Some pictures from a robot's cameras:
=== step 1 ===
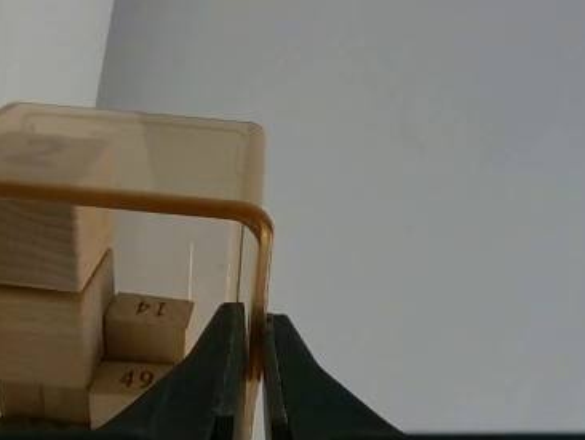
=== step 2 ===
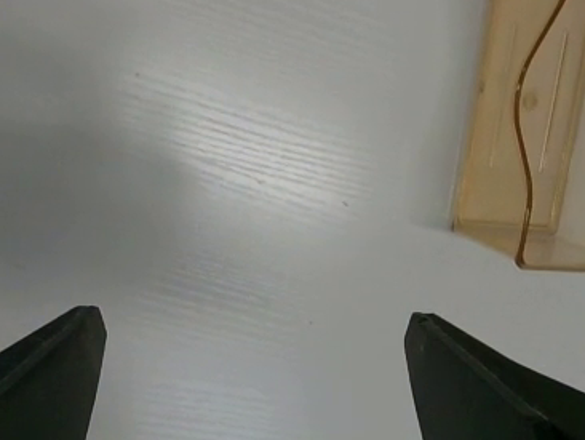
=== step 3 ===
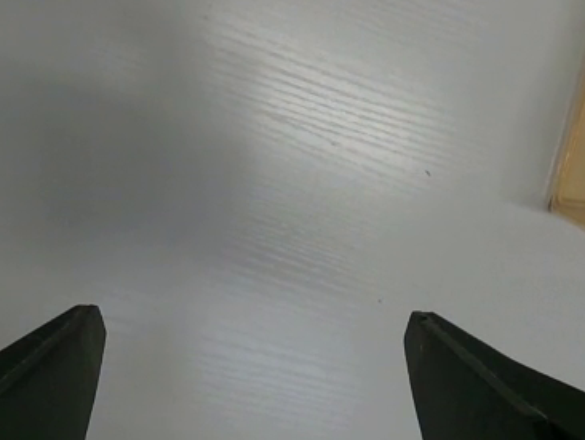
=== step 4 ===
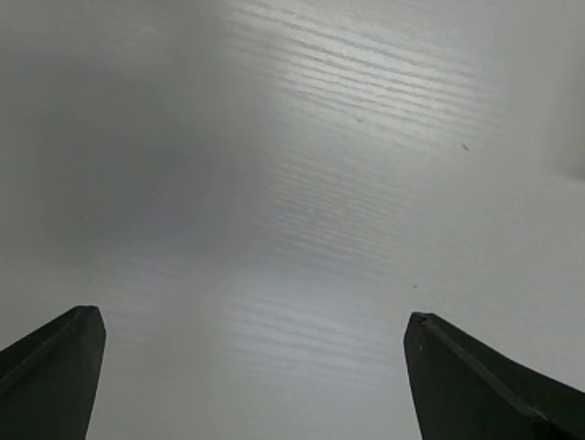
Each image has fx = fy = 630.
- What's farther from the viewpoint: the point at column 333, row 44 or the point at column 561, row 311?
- The point at column 561, row 311.
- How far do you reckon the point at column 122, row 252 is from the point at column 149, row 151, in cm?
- 4.5 centimeters
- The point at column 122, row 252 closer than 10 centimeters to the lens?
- no
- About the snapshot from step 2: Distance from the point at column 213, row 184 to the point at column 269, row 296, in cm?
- Roughly 6.6 centimeters.
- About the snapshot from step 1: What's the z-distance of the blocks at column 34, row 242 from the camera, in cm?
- It's about 13.0 centimeters away.
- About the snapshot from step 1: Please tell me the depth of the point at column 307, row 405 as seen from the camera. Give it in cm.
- Approximately 8.7 centimeters.
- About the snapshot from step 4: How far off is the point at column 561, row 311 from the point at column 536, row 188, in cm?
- 6.5 centimeters
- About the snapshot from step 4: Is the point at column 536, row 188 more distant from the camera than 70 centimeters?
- no
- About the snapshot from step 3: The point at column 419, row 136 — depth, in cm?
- Looks like 29.0 centimeters.
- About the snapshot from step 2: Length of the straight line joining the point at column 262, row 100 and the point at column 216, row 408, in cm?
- My estimate is 16.1 centimeters.
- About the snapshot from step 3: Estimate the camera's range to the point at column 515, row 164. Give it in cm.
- The depth is 30.3 centimeters.
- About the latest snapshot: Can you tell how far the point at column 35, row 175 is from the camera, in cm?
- Depth: 24.7 centimeters.
